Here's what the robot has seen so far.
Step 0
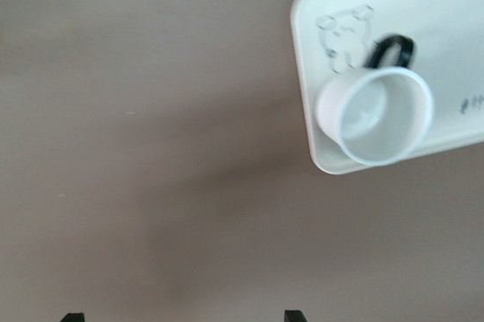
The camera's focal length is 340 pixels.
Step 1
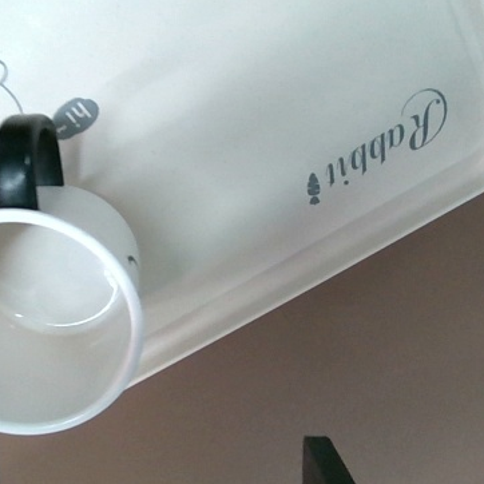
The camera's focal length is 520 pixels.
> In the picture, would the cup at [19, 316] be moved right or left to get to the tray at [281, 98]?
right
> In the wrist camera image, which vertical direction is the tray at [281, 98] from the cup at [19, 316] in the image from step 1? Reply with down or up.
up
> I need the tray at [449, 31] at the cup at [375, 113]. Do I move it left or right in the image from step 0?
left
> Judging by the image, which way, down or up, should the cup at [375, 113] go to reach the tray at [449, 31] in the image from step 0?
up
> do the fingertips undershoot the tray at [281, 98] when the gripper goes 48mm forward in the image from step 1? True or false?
true
